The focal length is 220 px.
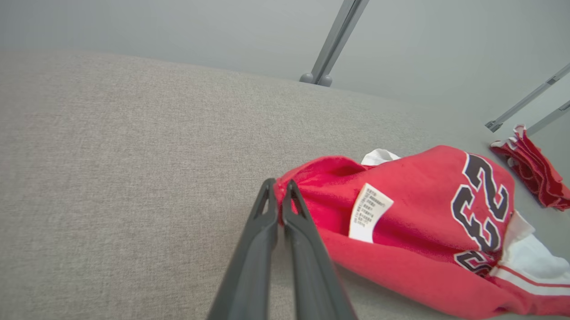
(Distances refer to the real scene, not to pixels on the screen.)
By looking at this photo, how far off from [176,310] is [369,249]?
0.428 ft

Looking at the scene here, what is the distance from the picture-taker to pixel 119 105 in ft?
0.749

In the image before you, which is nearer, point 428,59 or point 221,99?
point 221,99

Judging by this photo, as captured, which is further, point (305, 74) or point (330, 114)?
point (305, 74)

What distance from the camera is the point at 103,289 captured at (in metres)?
0.133

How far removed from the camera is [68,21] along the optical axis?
0.450 m

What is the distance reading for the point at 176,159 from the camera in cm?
20.6

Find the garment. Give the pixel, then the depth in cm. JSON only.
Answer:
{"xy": [416, 222], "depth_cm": 16.8}

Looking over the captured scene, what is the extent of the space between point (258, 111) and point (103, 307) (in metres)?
0.236

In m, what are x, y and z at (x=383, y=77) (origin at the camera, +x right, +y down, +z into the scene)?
(0.336, -0.282, 0.761)

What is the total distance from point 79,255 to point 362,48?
75.0cm

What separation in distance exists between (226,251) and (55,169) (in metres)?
0.152

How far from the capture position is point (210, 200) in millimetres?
190

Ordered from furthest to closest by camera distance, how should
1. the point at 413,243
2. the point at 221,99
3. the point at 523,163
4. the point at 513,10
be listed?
the point at 513,10 > the point at 523,163 > the point at 221,99 > the point at 413,243

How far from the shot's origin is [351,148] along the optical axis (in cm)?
29.2

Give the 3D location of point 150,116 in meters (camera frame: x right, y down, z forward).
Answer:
(-0.140, -0.046, 0.230)

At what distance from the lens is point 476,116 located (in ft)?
3.346

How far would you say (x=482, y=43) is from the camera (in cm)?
70.9
